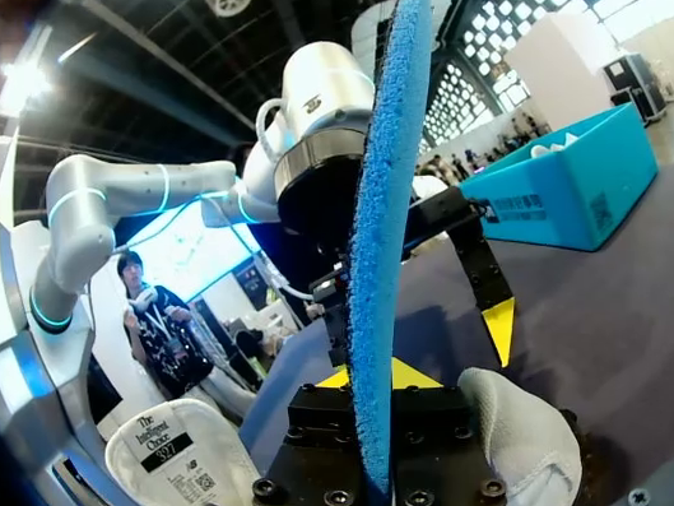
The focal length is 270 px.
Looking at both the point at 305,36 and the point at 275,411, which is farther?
the point at 305,36

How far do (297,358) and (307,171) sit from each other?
585 millimetres

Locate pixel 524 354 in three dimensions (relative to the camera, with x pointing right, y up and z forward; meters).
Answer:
(0.173, -0.097, 0.194)

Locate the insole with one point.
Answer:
(381,240)

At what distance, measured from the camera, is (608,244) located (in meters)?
0.210

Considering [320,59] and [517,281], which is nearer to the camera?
[320,59]

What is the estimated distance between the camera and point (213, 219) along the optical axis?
59.7 centimetres

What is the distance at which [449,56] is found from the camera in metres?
5.777

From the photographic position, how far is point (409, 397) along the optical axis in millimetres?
74

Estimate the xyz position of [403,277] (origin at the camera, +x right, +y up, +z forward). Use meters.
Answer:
(0.178, -0.065, 0.707)

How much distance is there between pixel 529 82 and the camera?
373.3 cm

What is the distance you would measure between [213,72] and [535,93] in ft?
21.826

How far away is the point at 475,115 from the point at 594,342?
25.939 feet

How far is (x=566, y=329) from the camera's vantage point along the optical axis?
0.175 meters

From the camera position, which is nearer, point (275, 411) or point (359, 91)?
point (359, 91)

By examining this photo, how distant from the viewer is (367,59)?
523.1 centimetres

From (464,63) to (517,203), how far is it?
795.6 cm

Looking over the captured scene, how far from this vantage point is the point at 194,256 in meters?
1.732
